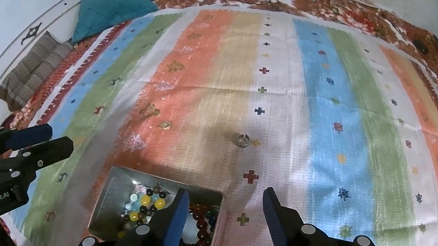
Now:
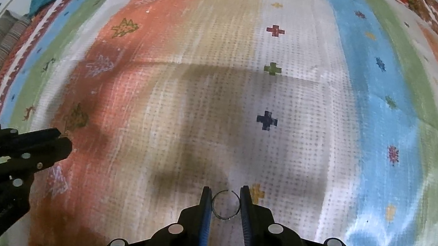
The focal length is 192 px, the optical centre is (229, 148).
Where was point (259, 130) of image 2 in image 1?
[255, 115]
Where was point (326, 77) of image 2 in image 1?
[291, 91]
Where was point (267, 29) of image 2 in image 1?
[259, 70]
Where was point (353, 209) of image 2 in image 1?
[309, 148]
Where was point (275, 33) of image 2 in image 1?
[264, 72]
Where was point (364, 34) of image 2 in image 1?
[321, 65]
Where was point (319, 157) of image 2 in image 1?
[286, 125]
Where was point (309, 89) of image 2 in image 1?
[281, 97]
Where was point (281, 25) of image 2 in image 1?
[267, 67]
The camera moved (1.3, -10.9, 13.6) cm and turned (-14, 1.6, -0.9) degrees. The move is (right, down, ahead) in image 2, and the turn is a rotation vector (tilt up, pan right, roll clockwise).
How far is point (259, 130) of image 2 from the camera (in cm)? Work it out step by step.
In image 1: (255, 115)
Lens distortion: small
With the camera's turn undone = (255, 115) rotated by (14, -1.6, 0.9) degrees = (252, 64)
Disparity in y = 64 − 130 = -66 px
Pixels from centre = 64 − 148 = -84 px
Depth = (focal length × move down − pixels from centre × move ahead) / disparity = (192 × (-10.9) − (-84) × 13.6) / (-66) = (-2092.8 − (-1142.4)) / (-66) = -950.4 / (-66) = 14.4 cm
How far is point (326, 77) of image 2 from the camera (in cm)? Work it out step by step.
In image 1: (291, 91)
Lens distortion: too large to triangulate
Depth ≈ 15.7 cm
